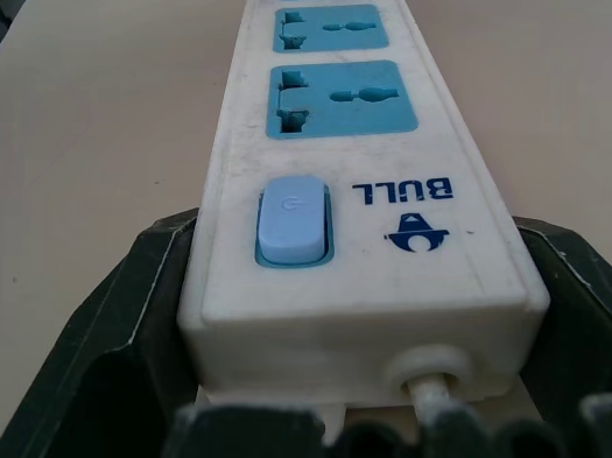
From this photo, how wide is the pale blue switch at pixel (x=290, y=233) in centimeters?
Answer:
About 1.1 centimeters across.
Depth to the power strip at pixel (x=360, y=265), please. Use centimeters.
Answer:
Roughly 7.2 centimeters from the viewpoint.
